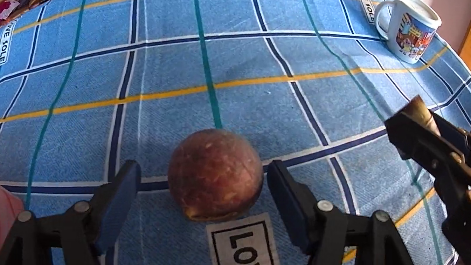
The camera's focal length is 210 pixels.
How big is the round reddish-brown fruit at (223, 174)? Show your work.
Actual size ≈ 4.6 cm
Endpoints: (167, 177), (263, 172)
Size in the image = √((263 − 167)² + (177 − 172)²) = 96 px
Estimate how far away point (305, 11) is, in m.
0.253
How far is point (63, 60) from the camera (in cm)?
21.6
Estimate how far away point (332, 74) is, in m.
0.193
